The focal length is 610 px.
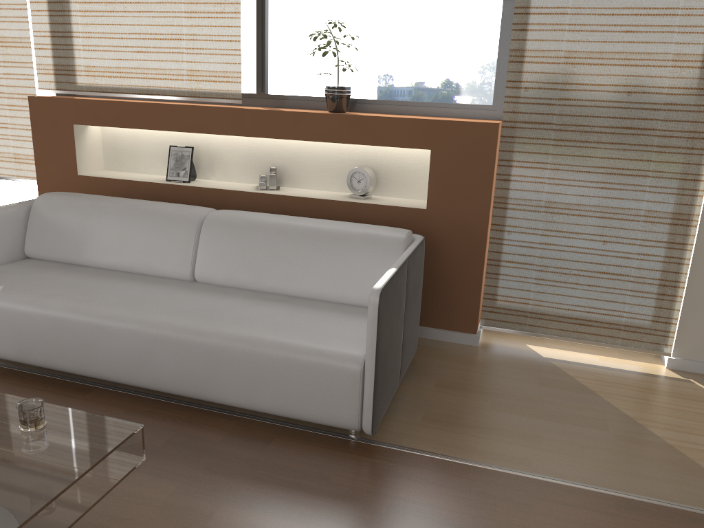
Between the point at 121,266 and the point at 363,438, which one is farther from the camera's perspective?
the point at 121,266

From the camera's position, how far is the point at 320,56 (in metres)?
3.57

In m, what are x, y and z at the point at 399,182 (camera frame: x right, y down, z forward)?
(0.28, -0.47, 3.52)

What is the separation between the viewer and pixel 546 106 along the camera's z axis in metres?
3.03

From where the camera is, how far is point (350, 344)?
2.39 meters

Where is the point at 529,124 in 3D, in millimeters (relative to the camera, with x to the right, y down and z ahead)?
(893, -702, 3074)

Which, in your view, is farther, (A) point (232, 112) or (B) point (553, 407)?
(A) point (232, 112)

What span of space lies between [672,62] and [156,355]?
8.73 feet

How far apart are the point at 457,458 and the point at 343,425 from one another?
45 centimetres

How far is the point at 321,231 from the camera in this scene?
9.52ft

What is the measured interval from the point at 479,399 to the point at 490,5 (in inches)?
80.4

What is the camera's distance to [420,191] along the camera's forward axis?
350 centimetres

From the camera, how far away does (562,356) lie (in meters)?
3.28

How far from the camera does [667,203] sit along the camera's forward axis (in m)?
2.98

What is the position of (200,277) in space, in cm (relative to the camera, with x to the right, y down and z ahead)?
(-76, 7, 304)

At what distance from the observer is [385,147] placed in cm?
349

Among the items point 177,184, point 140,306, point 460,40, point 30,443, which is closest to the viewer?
point 30,443

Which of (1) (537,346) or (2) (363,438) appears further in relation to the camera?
(1) (537,346)

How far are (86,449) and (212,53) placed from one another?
7.95 ft

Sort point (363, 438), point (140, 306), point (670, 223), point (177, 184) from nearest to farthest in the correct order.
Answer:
point (363, 438)
point (140, 306)
point (670, 223)
point (177, 184)

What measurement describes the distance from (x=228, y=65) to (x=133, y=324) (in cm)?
168

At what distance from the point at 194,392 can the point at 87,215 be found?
1298 millimetres

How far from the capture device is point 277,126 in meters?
3.39
